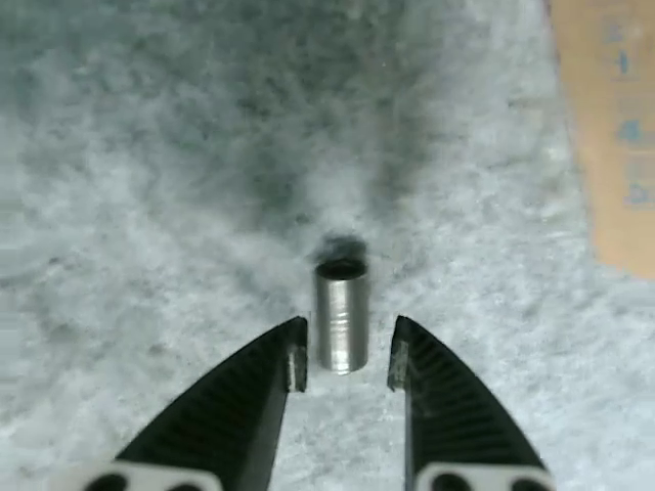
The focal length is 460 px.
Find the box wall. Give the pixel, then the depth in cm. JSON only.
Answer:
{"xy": [609, 134], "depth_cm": 15.4}

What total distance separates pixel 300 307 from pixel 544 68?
11.6 cm

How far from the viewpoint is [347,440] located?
0.177 meters

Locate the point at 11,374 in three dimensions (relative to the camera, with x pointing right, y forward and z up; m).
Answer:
(-0.094, 0.132, -0.037)

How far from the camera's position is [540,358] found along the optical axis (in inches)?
7.89

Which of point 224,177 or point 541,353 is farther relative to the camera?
point 541,353

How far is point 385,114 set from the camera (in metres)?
0.144

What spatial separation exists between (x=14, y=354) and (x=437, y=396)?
117 millimetres

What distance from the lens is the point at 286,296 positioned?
152 mm

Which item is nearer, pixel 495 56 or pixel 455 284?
pixel 495 56

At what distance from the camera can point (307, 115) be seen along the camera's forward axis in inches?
5.39

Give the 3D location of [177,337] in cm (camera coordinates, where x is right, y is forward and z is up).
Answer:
(-5.0, 14.3, -2.8)

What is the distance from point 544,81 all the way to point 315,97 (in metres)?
0.082

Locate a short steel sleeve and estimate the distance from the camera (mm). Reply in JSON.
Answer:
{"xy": [340, 312], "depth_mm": 145}

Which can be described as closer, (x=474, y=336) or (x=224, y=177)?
(x=224, y=177)

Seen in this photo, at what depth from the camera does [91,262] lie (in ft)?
0.424

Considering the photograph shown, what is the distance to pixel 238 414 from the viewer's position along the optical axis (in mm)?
91

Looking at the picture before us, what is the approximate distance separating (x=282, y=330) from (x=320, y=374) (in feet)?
0.169

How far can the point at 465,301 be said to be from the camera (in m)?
0.177
